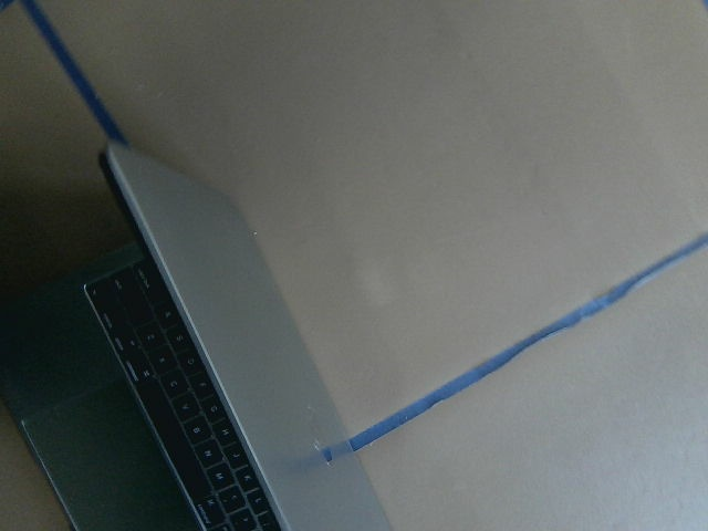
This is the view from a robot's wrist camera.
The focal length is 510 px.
> Give me the range from the camera to point 120,101.
A. 36.3 centimetres B. 8.8 centimetres C. 4.3 centimetres D. 17.9 centimetres
A.
> Need depth of point 137,448 from the camera.
A. 37.8 centimetres B. 24.3 centimetres C. 58.8 centimetres
A.
> Give the depth of point 84,419 relative to the camera.
A. 37.8 centimetres B. 21.2 centimetres
A.
> Estimate the distance between the camera and point 114,497.
A. 38.2 centimetres B. 24.4 centimetres C. 59.8 centimetres
A.
> distance camera point 204,512
A. 23.3 centimetres B. 37.6 centimetres C. 14.5 centimetres D. 60.6 centimetres
B.
> Need depth of point 154,450 from the camera.
A. 37.8 centimetres B. 20.7 centimetres
A.
> What depth would a depth sensor at the camera report for point 391,126?
A. 8.1 centimetres B. 36.1 centimetres C. 17.1 centimetres
B.
